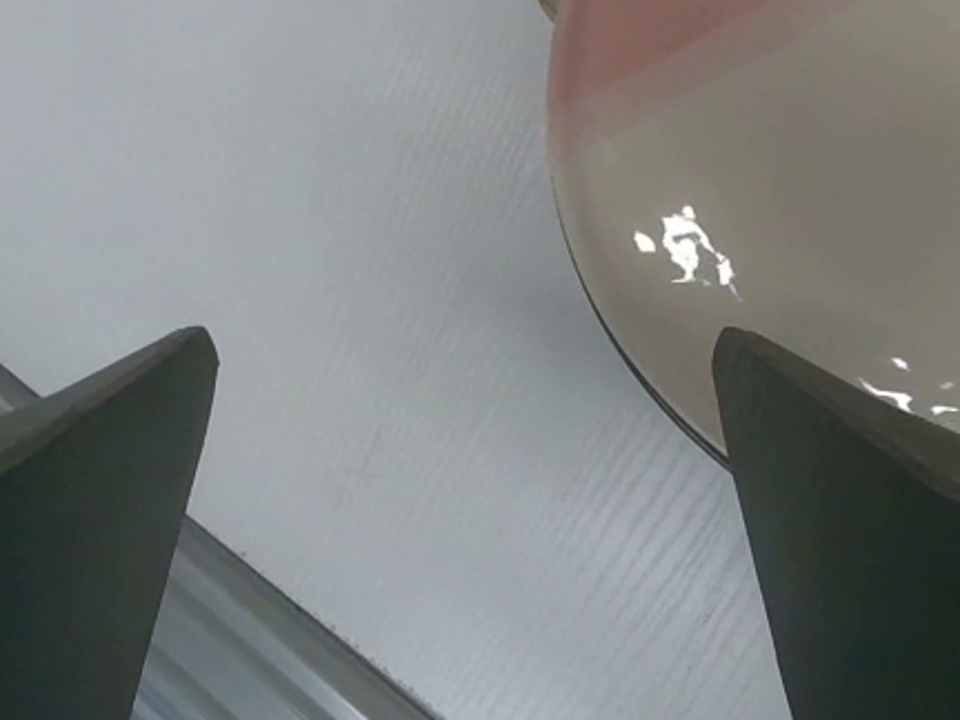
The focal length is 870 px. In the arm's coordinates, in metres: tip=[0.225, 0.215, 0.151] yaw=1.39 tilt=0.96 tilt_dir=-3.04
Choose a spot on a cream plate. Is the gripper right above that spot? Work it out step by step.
Cream plate: pixel (865, 52)
Where the gripper would land: (622, 322)
Error right in the image ≈ 0.070 m
Error up in the image ≈ 0.067 m
Image right, in the arm's axes = (cos(yaw), sin(yaw)) = (cos(1.39), sin(1.39)) = (0.180, 0.984)
Image up, in the arm's axes = (-sin(yaw), cos(yaw)) = (-0.984, 0.180)
Move = error right * image right + error up * image up = 0.070 * (0.180, 0.984) + 0.067 * (-0.984, 0.180) = (-0.053, 0.081) m
Target = tip + move = (0.225, 0.215) + (-0.053, 0.081) = (0.172, 0.296) m
Distance to move = sqrt((-0.053)^2 + 0.081^2) = 0.097 m
Lined up (within 0.02 m)? 0.097 >= 0.02, so no
